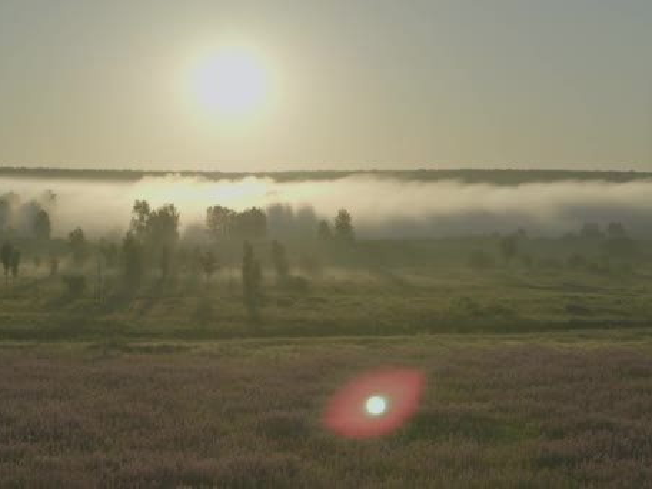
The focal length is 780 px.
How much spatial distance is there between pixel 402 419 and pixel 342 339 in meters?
34.6

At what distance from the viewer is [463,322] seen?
67.9 meters

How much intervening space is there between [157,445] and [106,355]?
68.2ft

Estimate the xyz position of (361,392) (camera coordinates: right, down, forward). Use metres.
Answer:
(1.08, 4.59, 24.30)

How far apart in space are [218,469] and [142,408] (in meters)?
7.02

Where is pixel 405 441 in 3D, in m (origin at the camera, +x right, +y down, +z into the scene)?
(1.74, 4.32, 17.24)

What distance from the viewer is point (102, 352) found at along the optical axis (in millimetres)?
37776

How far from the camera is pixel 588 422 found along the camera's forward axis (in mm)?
18789

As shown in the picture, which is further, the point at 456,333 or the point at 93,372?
the point at 456,333

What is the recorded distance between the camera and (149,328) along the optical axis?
63.8m

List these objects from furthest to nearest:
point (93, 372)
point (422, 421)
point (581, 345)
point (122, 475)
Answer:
point (581, 345) > point (93, 372) > point (422, 421) > point (122, 475)

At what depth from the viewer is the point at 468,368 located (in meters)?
30.0

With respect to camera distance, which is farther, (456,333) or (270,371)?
(456,333)

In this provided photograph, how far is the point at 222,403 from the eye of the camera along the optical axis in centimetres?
2142

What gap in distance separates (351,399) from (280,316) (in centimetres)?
4867

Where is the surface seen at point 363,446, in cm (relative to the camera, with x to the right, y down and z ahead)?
(80, 426, 1649)

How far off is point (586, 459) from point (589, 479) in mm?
1566

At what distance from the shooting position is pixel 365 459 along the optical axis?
49.6 ft

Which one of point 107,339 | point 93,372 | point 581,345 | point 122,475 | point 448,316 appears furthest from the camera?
point 448,316

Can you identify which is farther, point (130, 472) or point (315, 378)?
point (315, 378)

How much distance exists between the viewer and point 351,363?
32.4 meters

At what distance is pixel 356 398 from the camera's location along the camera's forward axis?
2316 cm

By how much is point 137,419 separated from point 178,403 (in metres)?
2.44
